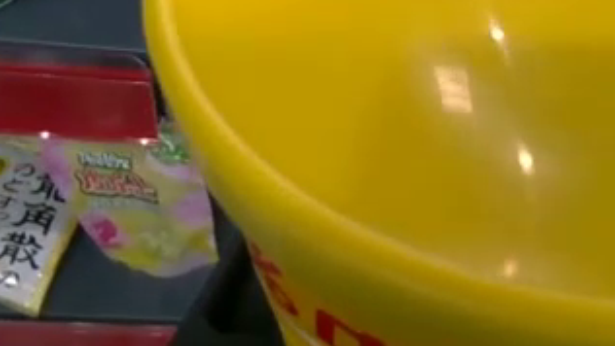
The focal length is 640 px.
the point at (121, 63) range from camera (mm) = 315
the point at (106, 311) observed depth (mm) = 697
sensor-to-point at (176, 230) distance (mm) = 645
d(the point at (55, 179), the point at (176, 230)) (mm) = 117
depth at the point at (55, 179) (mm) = 636
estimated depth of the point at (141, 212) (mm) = 634
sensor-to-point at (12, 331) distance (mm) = 698
